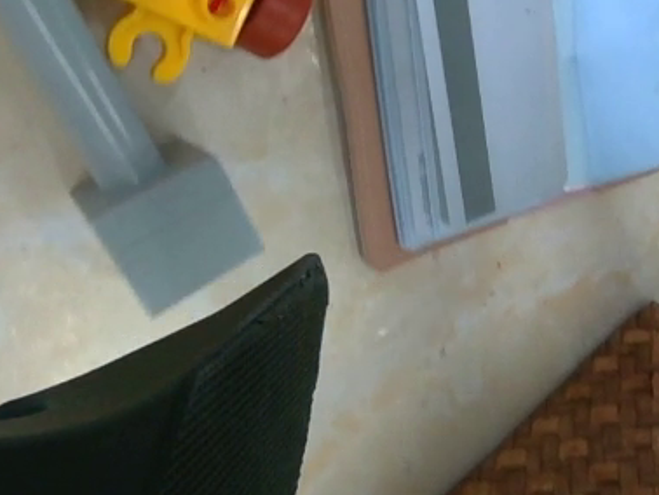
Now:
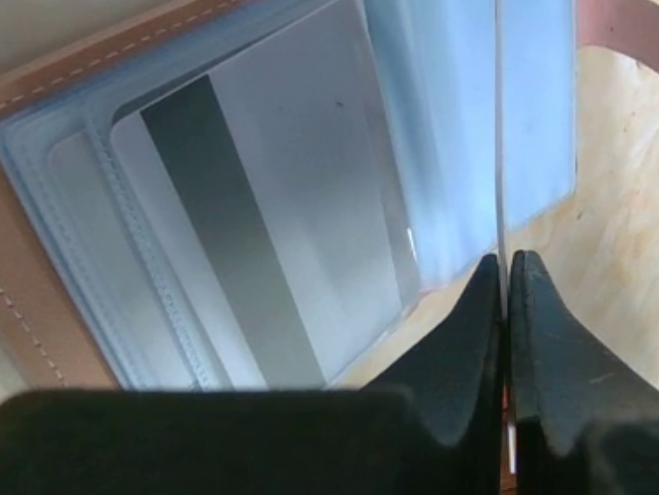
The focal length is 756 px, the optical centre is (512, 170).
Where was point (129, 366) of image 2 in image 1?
[391, 126]
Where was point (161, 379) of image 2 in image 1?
[405, 141]
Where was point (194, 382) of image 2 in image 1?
[421, 151]
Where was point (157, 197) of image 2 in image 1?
[426, 21]
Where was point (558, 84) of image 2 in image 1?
out of view
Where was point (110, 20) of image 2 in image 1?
out of view
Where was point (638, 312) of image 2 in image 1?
out of view
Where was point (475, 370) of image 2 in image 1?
on the gripper
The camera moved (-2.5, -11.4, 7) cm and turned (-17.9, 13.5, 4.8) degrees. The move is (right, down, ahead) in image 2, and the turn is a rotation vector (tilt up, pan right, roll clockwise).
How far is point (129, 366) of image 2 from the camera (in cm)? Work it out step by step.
Same point in image 1: (391, 126)
Lens distortion: small
Without the rotation = (391, 126) rotated by (17.9, -13.5, -4.8) degrees = (165, -117)
Parallax in y = -117 - 366 = -483 px
Pixels from centre = -117 - 170 = -287 px
Depth = (focal length * move down - pixels from centre * move ahead) / parallax = (756 * (-11.4) - (-287) * 7) / (-483) = (-8618.4 - (-2009)) / (-483) = -6609.4 / (-483) = 13.7 cm
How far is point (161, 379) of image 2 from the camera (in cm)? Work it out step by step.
Same point in image 1: (405, 141)
Lens distortion: small
Without the rotation = (405, 141) rotated by (17.9, -13.5, -4.8) degrees = (185, -99)
Parallax in y = -99 - 379 = -478 px
Pixels from centre = -99 - 170 = -269 px
Depth = (focal length * move down - pixels from centre * move ahead) / parallax = (756 * (-11.4) - (-269) * 7) / (-478) = (-8618.4 - (-1883)) / (-478) = -6735.4 / (-478) = 14.1 cm
